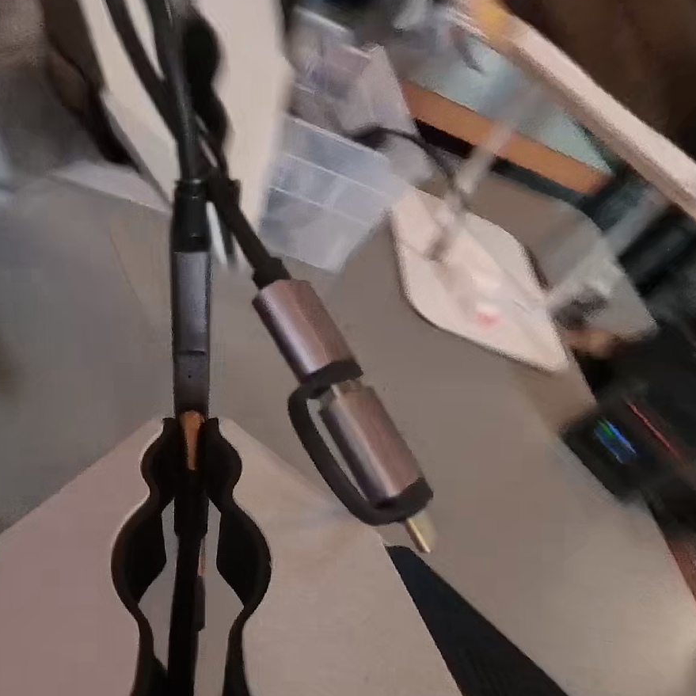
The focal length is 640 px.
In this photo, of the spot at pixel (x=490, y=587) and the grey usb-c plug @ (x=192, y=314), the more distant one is the spot at pixel (x=490, y=587).
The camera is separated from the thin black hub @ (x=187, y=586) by 13.3 cm.
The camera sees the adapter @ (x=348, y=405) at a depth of 11.7 cm.
